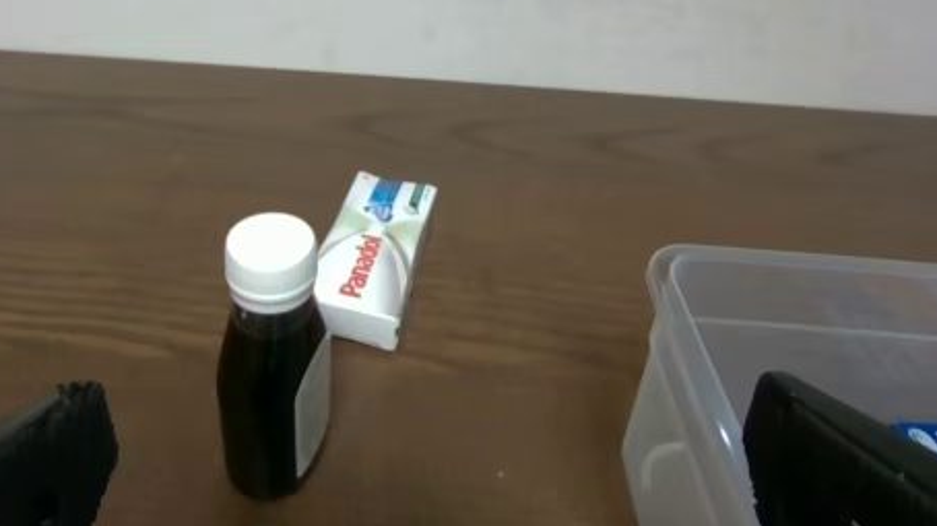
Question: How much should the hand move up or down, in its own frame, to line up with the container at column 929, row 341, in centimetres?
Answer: down: 10.5 centimetres

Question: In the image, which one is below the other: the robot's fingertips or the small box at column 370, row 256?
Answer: the robot's fingertips

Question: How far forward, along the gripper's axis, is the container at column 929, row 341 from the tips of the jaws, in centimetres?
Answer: 13.9 centimetres

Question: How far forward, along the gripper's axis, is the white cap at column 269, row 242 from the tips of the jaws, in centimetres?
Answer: 11.5 centimetres

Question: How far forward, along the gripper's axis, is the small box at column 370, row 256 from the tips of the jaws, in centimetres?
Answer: 22.1 centimetres

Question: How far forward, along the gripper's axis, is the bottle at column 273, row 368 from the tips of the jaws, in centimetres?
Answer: 10.1 centimetres

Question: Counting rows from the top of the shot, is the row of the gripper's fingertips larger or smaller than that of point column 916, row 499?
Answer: smaller

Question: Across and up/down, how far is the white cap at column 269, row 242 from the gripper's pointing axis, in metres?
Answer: left: 0.046 metres and down: 0.044 metres

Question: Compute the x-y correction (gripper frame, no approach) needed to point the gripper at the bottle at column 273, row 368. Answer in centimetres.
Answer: left: 4.6 centimetres and down: 8.4 centimetres

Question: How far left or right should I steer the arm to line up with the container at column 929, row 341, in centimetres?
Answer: right: 20.7 centimetres

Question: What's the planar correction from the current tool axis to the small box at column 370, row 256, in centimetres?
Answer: left: 2.2 centimetres and down: 11.8 centimetres

